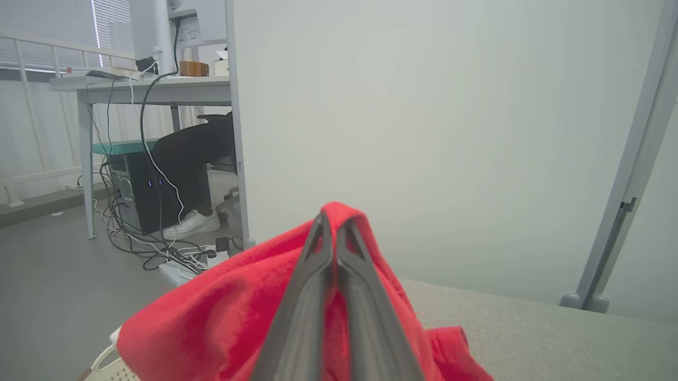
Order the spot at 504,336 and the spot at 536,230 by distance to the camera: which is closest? The spot at 504,336.
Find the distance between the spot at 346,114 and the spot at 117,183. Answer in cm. It's about 138.1 cm.
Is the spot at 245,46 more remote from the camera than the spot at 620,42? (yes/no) yes
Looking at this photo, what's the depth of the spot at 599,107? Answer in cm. That's 52.7 cm.
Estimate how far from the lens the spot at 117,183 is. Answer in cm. That's 134.5 cm.
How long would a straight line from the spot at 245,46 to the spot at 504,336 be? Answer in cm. I'd say 85.7 cm.
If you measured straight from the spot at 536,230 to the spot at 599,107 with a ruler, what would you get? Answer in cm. Estimated: 29.9 cm.
